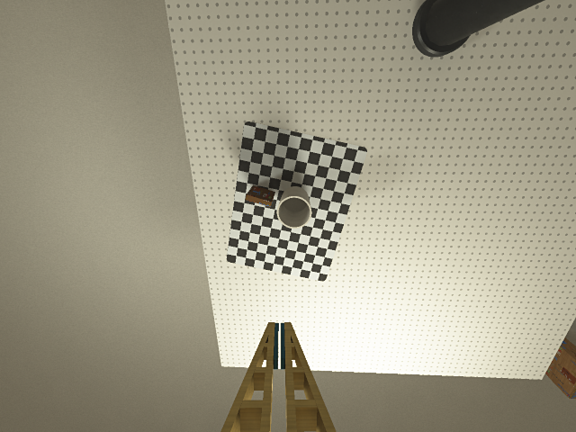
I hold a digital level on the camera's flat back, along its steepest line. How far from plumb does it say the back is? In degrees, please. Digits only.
68

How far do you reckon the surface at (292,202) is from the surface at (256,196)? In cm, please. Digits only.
9.3

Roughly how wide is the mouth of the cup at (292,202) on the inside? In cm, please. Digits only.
5.8

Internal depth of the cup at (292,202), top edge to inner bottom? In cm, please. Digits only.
7.3

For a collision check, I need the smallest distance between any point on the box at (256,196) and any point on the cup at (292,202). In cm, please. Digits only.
1.3

